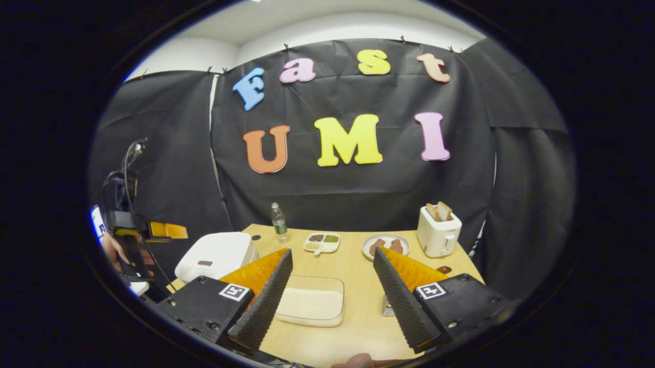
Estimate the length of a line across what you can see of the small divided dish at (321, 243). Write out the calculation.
Actual span ≈ 16.3 cm
Opposite edges: (303, 244), (339, 244)
Span in the image = 339 - 303 = 36 px
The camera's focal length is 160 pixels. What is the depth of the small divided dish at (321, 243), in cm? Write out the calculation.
Distance from the camera = focal length × actual span / span in the image = 160 × 16.3 / 36 = 72.4 cm
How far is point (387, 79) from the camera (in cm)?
72.2
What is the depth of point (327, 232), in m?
0.819
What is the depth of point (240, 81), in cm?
78.7
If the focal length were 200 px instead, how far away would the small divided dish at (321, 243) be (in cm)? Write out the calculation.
Distance from the camera = focal length × actual span / span in the image = 200 × 16.3 / 36 = 90.6 cm
